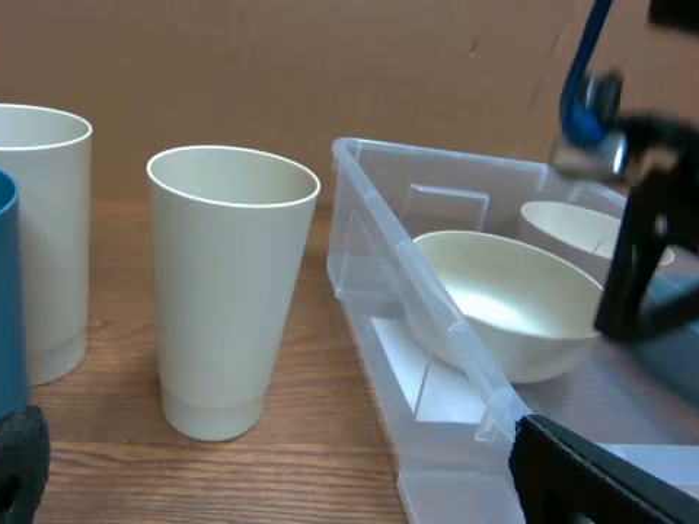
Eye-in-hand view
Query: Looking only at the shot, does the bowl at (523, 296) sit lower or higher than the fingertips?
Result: Higher.
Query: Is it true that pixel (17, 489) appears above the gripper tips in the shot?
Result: No.
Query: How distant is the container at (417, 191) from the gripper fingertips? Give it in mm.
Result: 443 millimeters.
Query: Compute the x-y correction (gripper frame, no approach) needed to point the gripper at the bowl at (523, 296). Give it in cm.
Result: 21.8 centimeters to the right, 14.4 centimeters down.
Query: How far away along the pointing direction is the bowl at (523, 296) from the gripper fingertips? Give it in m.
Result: 0.303 meters.
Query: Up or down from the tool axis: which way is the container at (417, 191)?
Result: Down.
